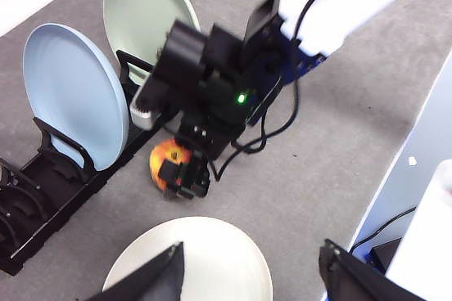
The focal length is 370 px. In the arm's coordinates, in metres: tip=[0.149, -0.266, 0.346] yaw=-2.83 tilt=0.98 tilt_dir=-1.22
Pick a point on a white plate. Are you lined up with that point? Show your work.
White plate: pixel (200, 291)
Spot straight below the gripper: below the picture
Gap right in the picture ≈ -0.088 m
Gap up in the picture ≈ 0.104 m
Picture right, in the arm's axes = (cos(yaw), sin(yaw)) = (cos(-2.83), sin(-2.83)) = (-0.952, -0.307)
Picture up, in the arm's axes = (-sin(yaw), cos(yaw)) = (0.307, -0.952)
Move = gap right * picture right + gap up * picture up = -0.088 * (-0.952, -0.307) + 0.104 * (0.307, -0.952) = (0.116, -0.072) m
Goal = tip + move = (0.149, -0.266) + (0.116, -0.072) = (0.265, -0.338) m
Length of the move = sqrt(0.116^2 + (-0.072)^2) = 0.137 m
Lined up (within 0.02 m)? 0.137 >= 0.02, so no
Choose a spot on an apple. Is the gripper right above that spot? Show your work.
Apple: pixel (165, 156)
Spot straight below the gripper: below the picture
Gap right in the picture ≈ -0.134 m
Gap up in the picture ≈ 0.260 m
Picture right, in the arm's axes = (cos(yaw), sin(yaw)) = (cos(-2.83), sin(-2.83)) = (-0.952, -0.307)
Picture up, in the arm's axes = (-sin(yaw), cos(yaw)) = (0.307, -0.952)
Move = gap right * picture right + gap up * picture up = -0.134 * (-0.952, -0.307) + 0.260 * (0.307, -0.952) = (0.207, -0.206) m
Goal = tip + move = (0.149, -0.266) + (0.207, -0.206) = (0.356, -0.472) m
Length of the move = sqrt(0.207^2 + (-0.206)^2) = 0.292 m
Lined up (within 0.02 m)? 0.292 >= 0.02, so no
